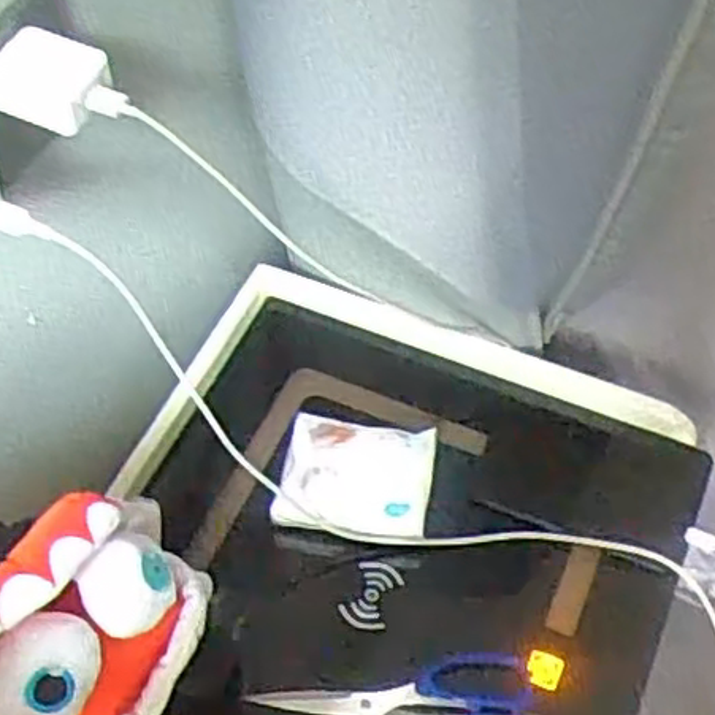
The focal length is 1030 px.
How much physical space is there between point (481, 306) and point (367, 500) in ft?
0.595

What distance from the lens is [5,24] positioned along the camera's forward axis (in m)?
0.541

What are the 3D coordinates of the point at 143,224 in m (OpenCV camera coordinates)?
(-0.153, -0.095, 0.734)

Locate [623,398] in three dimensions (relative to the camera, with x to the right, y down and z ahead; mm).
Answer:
(199, 31, 777)

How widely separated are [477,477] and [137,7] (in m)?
0.433

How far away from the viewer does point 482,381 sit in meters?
0.825

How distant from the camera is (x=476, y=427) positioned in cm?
81.0

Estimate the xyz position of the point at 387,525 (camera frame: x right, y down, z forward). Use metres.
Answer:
(0.021, 0.118, 0.723)

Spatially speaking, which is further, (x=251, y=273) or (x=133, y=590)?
(x=251, y=273)

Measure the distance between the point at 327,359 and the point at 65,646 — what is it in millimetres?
377

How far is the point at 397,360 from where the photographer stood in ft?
2.763

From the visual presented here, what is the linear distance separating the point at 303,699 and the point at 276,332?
0.297m

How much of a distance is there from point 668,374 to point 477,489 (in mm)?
225

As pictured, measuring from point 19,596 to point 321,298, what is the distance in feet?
1.352

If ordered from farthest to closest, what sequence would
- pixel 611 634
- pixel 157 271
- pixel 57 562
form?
pixel 157 271 → pixel 611 634 → pixel 57 562

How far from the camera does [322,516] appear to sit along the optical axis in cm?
72.0

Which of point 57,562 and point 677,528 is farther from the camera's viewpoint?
point 677,528

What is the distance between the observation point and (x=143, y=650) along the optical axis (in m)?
0.554

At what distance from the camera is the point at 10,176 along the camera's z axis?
618mm

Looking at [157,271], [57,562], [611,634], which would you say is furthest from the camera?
[157,271]

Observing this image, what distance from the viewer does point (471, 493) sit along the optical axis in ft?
2.513

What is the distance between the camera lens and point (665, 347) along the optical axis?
2.943 feet
